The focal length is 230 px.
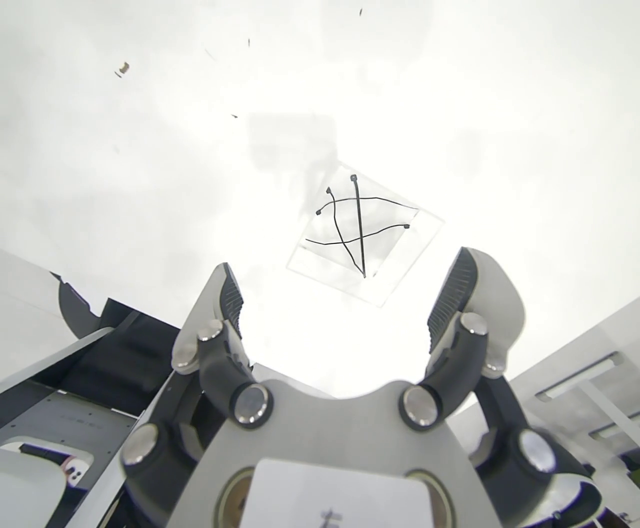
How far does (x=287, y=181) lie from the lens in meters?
0.191

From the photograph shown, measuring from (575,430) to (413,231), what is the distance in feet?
8.022

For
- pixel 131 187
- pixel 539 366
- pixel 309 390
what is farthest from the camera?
pixel 539 366

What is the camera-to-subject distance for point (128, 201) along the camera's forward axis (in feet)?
0.641

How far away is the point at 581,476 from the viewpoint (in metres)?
1.306

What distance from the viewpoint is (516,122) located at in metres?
0.173

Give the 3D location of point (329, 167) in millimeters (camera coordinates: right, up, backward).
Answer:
(-8, 66, -186)

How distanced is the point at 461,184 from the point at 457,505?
20.1 centimetres

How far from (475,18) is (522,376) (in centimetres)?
180.2

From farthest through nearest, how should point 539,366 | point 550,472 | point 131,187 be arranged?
point 539,366 > point 131,187 > point 550,472

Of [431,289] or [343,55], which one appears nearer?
[343,55]

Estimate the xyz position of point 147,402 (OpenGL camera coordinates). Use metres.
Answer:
(-0.453, -0.367, -0.526)

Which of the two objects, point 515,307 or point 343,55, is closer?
point 515,307

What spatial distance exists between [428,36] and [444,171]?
0.091 meters

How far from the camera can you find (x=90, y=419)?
461 mm

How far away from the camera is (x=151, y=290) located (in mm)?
235

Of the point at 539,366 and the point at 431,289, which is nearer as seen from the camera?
the point at 431,289

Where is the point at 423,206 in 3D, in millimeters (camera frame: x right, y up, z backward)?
(76, 37, -201)

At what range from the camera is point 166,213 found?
0.201 meters

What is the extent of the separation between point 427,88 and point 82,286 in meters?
0.373

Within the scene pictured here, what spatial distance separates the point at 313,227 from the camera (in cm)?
20.9

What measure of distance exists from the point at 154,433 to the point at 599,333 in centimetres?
187.4

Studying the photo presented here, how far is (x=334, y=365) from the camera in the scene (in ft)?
0.953
